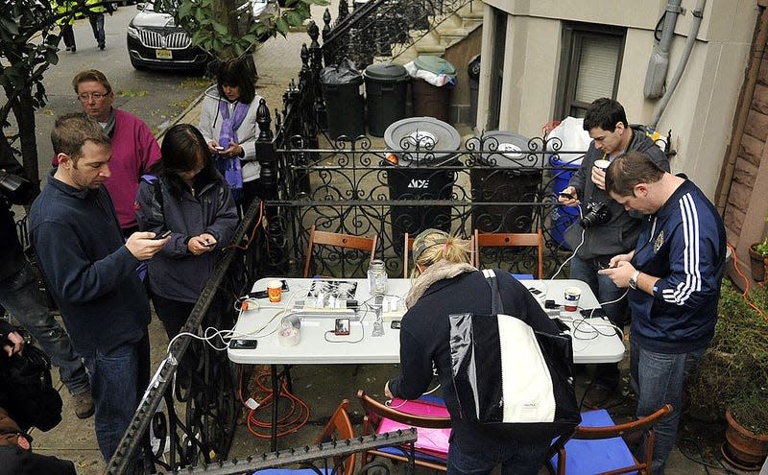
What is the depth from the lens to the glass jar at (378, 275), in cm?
389.6
